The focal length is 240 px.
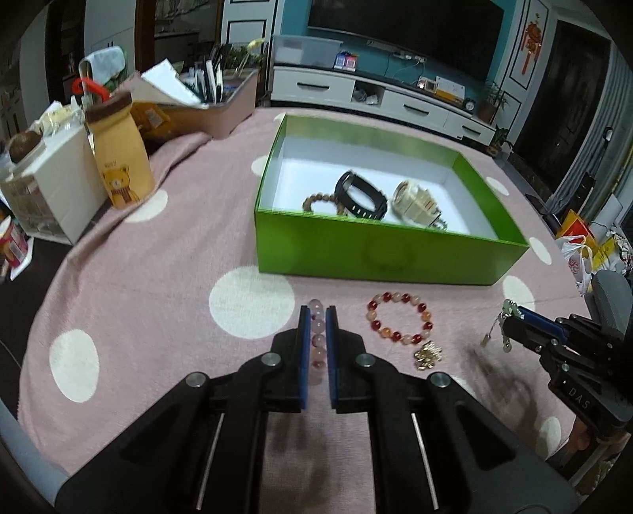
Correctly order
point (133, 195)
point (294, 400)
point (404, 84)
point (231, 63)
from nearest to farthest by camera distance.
1. point (294, 400)
2. point (133, 195)
3. point (231, 63)
4. point (404, 84)

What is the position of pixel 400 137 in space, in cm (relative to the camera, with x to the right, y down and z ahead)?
(12.1, -16.3, 30.9)

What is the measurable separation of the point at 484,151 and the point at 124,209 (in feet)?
9.161

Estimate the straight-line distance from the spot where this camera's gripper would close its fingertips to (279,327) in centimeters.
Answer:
6.5

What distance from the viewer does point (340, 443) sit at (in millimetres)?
129

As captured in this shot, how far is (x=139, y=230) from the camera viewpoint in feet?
0.715

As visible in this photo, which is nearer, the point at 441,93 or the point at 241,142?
the point at 241,142

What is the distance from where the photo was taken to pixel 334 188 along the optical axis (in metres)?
0.307

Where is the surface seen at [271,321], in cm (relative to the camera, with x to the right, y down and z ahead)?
(-3.5, 5.6, 18.5)

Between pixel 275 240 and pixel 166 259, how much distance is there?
0.387ft

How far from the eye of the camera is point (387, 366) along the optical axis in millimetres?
72

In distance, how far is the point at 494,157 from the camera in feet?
6.437

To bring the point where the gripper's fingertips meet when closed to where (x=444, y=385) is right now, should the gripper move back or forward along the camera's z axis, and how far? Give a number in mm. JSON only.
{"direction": "back", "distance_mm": 72}

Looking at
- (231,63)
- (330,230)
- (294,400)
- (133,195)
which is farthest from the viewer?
(231,63)

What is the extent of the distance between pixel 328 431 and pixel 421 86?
92.36 inches

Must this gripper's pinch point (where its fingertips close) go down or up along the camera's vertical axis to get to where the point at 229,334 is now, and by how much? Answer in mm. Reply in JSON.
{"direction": "down", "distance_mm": 30}

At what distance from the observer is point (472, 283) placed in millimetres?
235

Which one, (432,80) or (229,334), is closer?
(229,334)

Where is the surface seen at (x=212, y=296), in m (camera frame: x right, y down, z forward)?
(-0.088, 0.039, 0.189)

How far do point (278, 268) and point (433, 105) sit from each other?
6.748ft

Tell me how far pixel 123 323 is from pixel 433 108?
2183 mm

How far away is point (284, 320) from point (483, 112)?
103.12 inches

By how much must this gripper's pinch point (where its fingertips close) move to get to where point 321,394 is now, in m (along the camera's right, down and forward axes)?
(0.004, 0.069, 0.022)

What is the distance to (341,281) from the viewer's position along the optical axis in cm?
21.9

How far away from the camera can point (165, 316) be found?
169 millimetres

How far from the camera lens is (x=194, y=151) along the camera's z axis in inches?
13.08

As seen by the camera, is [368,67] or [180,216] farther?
[368,67]
